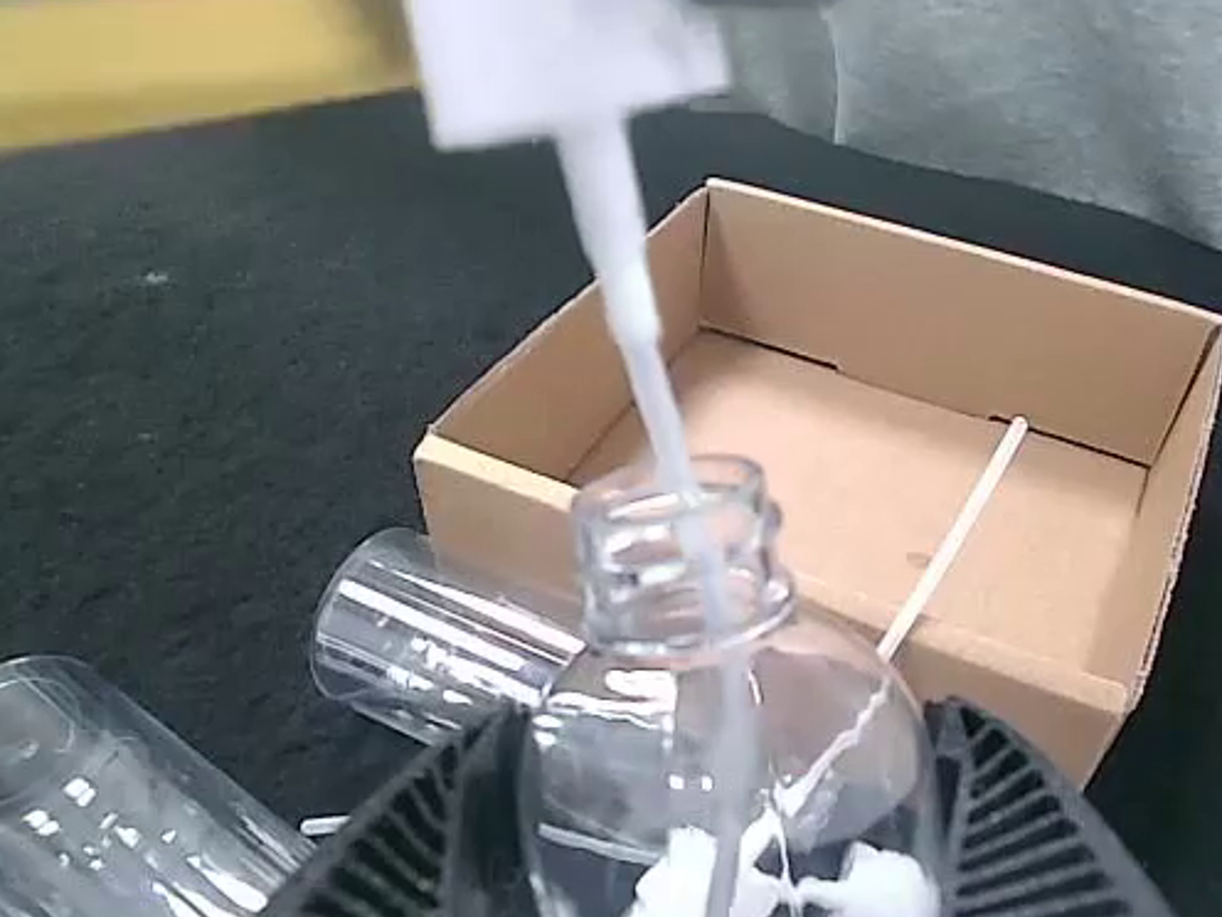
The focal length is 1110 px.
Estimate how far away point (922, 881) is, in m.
0.114
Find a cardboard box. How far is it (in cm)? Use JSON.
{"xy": [851, 351], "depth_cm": 36.0}
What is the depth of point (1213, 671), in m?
0.278
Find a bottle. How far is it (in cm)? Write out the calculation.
Position in the image: (703, 664)
Opposite edges: (526, 819), (934, 819)
Apparent size = 934 - 526 = 408 px
Real size ≈ 4.3 cm
Distance = focal length * real size / apparent size = 1110 * 4.3 / 408 = 11.7 cm
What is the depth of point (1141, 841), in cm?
24.2
